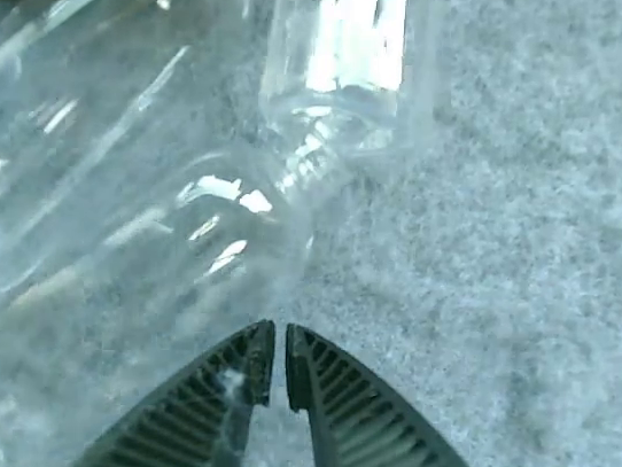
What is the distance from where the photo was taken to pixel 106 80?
145 mm

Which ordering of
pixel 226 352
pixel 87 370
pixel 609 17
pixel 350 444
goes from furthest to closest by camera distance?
pixel 609 17
pixel 87 370
pixel 226 352
pixel 350 444

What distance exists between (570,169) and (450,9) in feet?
0.19

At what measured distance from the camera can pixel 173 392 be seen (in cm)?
9.8

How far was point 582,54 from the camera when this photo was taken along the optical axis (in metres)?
0.15

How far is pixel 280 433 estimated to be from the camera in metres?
0.13

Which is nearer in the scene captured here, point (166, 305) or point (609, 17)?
point (166, 305)

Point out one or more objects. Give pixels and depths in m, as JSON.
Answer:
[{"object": "slanted bottle", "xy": [109, 227], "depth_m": 0.138}]

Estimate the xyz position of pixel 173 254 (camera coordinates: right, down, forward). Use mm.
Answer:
(-36, 5, 138)

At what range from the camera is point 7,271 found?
0.440 feet

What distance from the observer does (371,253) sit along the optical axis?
0.14m

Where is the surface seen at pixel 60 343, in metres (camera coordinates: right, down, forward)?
(-0.063, 0.028, 0.132)

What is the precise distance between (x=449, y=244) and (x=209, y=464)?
8.8 cm

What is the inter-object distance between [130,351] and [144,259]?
0.078 ft

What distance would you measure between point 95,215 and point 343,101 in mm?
75

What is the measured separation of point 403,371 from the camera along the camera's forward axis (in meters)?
0.14

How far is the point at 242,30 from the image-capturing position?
14.9 centimetres

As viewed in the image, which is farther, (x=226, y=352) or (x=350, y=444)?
(x=226, y=352)
